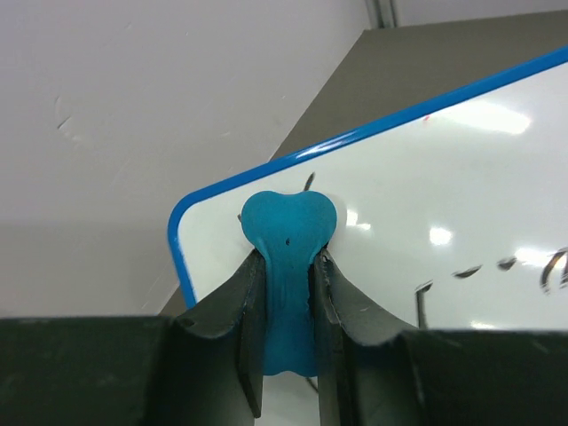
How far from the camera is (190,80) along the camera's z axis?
30.9 centimetres

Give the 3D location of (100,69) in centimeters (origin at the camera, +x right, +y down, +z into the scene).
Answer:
(-13.8, -10.6, 25.2)

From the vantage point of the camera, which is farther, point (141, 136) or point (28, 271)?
point (141, 136)

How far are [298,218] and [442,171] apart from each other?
0.198ft

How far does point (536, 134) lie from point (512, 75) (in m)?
0.02

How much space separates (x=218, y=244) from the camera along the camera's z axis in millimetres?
163

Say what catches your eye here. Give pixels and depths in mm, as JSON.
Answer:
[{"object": "eraser", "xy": [288, 266], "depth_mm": 123}]

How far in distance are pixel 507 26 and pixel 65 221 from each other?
0.48m

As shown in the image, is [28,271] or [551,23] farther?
[551,23]

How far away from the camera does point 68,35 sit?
0.23 m

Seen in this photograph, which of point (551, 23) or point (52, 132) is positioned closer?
point (52, 132)

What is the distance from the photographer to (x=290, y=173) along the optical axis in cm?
15.4

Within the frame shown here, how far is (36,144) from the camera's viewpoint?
23.3 centimetres

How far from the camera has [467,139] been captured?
0.13 m

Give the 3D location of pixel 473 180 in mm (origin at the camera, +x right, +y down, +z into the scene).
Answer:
(71, -13, 132)

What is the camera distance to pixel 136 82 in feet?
0.90

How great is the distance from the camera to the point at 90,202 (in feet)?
0.88
